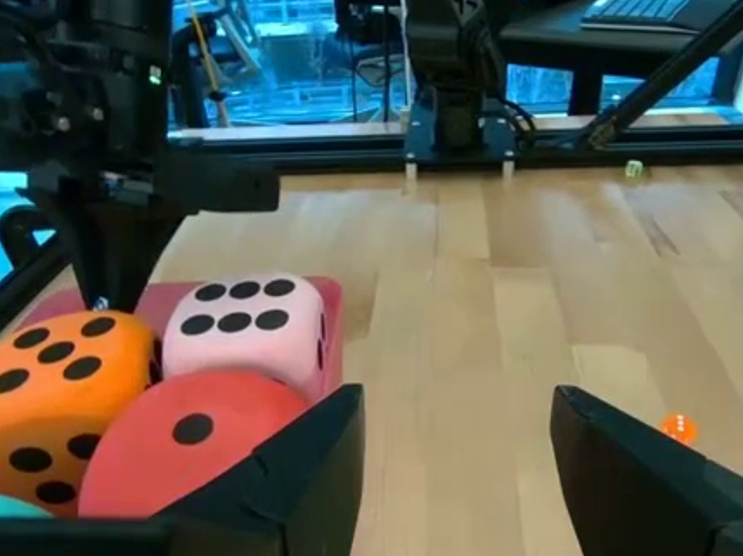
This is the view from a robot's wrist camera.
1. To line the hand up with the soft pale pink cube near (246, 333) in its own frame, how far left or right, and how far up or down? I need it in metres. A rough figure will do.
left 0.09 / down 0.05
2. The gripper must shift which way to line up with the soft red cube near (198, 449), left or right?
left
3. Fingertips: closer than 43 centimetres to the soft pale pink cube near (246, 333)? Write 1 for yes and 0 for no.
1
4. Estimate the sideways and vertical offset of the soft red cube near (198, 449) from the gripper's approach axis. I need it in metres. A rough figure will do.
left 0.09 / down 0.06
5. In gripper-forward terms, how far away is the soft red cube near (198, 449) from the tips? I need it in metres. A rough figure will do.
0.08
